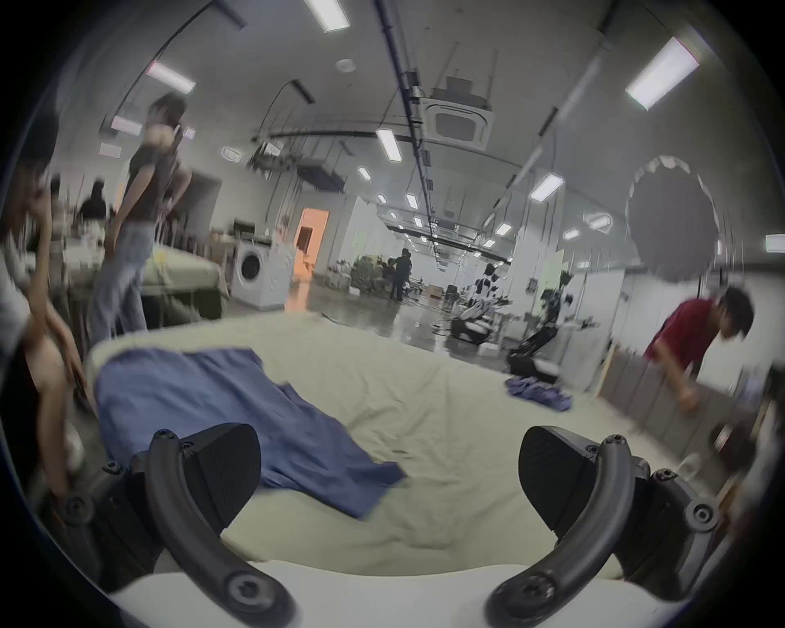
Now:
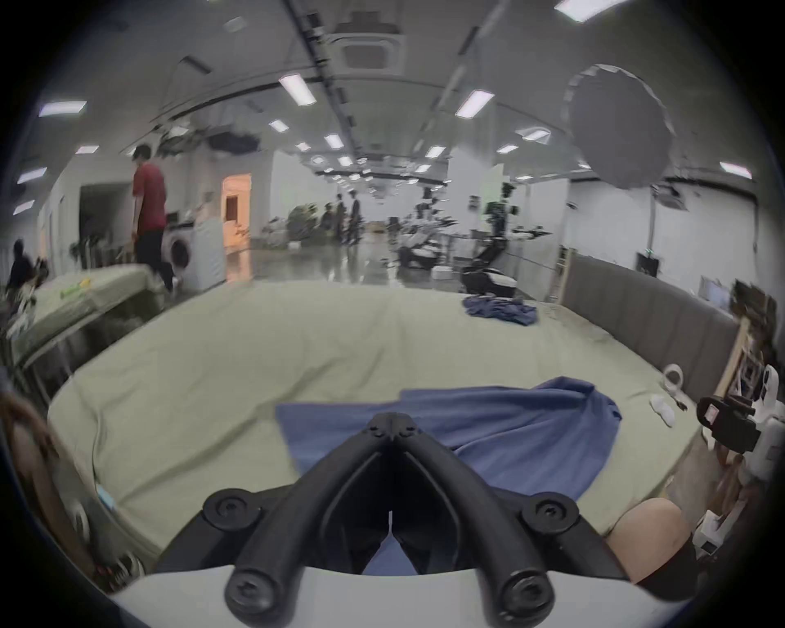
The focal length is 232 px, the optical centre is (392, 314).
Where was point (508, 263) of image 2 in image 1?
[555, 351]
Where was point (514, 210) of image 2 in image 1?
[568, 299]
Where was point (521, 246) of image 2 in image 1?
[569, 336]
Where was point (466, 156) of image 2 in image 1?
[532, 238]
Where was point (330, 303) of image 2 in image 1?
[388, 356]
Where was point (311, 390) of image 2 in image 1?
[365, 427]
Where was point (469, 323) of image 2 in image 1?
[508, 401]
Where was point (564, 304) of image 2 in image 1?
[601, 395]
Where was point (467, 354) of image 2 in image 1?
[501, 428]
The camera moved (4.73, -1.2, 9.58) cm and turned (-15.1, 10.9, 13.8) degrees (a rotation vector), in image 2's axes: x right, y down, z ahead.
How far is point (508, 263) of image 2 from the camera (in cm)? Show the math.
In image 1: (555, 351)
Lens distortion: too large to triangulate
Estimated depth ≈ 376.1 cm
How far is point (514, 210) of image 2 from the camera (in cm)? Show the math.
In image 1: (568, 299)
Lens distortion: too large to triangulate
Estimated depth ≈ 228.0 cm
